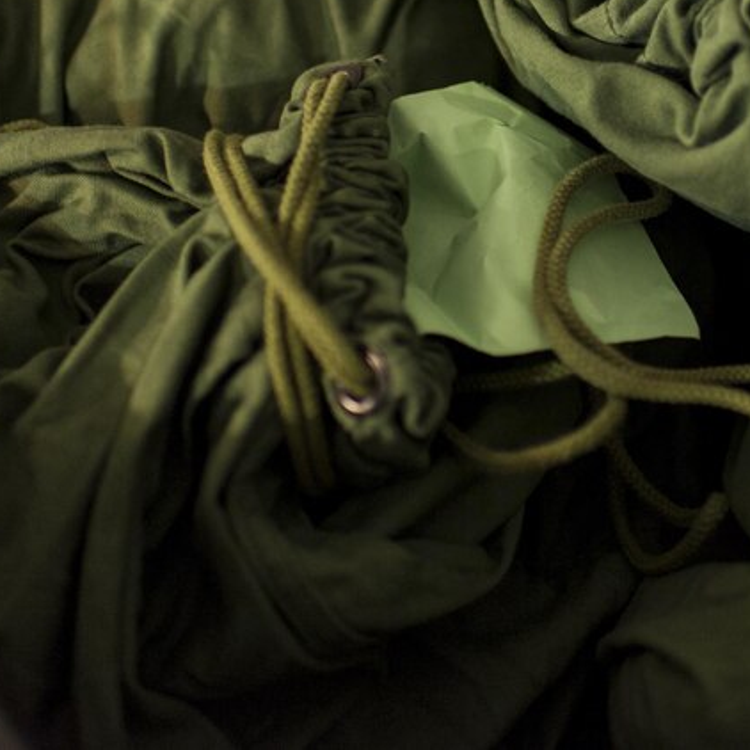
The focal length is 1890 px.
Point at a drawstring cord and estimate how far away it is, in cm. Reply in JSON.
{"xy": [287, 285], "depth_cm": 48.6}
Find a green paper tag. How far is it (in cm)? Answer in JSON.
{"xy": [502, 228], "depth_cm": 54.3}
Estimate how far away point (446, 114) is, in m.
0.569
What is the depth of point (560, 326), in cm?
51.2
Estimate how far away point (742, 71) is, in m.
0.506
